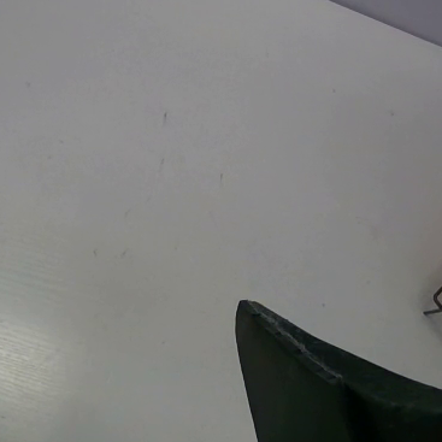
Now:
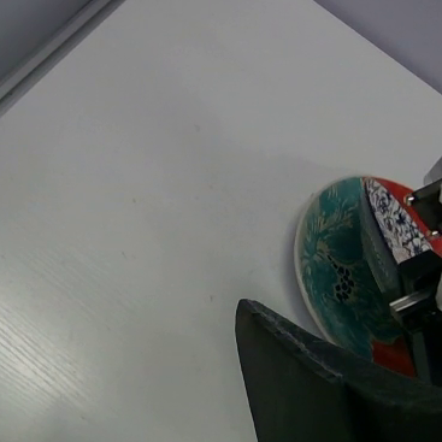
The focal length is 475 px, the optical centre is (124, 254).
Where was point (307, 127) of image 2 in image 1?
[142, 46]
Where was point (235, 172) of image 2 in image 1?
[82, 118]
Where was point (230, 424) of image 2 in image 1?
[152, 368]
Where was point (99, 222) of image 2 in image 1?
out of view
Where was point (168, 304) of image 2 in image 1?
[53, 275]
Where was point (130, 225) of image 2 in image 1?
out of view
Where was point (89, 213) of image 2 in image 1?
out of view
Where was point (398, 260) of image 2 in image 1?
moved
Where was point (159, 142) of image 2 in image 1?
out of view
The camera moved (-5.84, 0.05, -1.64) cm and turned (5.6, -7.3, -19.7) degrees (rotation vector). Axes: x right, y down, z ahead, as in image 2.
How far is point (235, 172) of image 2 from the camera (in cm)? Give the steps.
Match in image 1: (82, 118)
Lens distortion: small
Corrected for the turn = (82, 118) rotated by (-5.6, 7.3, 19.7) degrees = (181, 170)
Disparity in x = 181 - 235 = -54 px
Pixels from centre = 181 - 124 = 57 px
Depth = (focal length × move right - pixels from centre × move ahead) / disparity = (475 × (-5.84) - 57 × (-1.64)) / (-54) = (-2774 - (-93.48)) / (-54) = -2680.52 / (-54) = 49.6 cm
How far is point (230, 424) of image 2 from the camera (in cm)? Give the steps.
Match in image 1: (152, 368)
Lens distortion: small
Corrected for the turn = (152, 368) rotated by (-5.6, 7.3, 19.7) degrees = (164, 433)
Disparity in x = 164 - 230 = -66 px
Pixels from centre = 164 - 124 = 40 px
Depth = (focal length × move right - pixels from centre × move ahead) / disparity = (475 × (-5.84) - 40 × (-1.64)) / (-66) = (-2774 - (-65.6)) / (-66) = -2708.4 / (-66) = 41.0 cm
